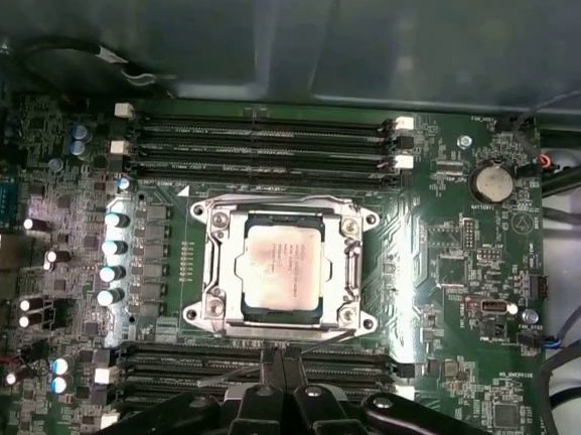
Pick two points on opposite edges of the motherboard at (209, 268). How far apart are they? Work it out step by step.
Physical span ≈ 28.6 cm
Endpoints: (22, 268), (541, 269)
Span in pixels = √((541 − 22)² + (269 − 268)²) = 519 px
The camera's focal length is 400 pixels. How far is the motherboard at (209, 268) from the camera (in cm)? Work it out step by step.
Distance from the camera = focal length × physical span / span in pixels = 400 × 28.6 / 519 = 22.0 cm
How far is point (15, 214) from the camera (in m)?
0.221
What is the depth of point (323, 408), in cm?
10.3
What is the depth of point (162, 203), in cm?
22.1
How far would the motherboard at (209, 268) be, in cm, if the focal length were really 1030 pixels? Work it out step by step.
Distance from the camera = focal length × physical span / span in pixels = 1030 × 28.6 / 519 = 56.8 cm
